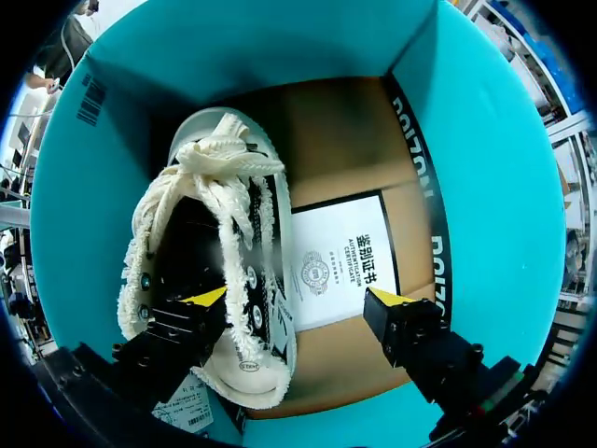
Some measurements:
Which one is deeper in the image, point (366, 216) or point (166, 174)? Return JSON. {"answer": "point (366, 216)"}
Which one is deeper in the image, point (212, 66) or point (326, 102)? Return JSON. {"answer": "point (326, 102)"}
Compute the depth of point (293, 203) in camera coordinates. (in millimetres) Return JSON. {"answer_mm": 179}
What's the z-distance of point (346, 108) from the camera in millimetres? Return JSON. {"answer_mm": 184}
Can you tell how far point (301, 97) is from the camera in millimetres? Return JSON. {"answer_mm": 183}
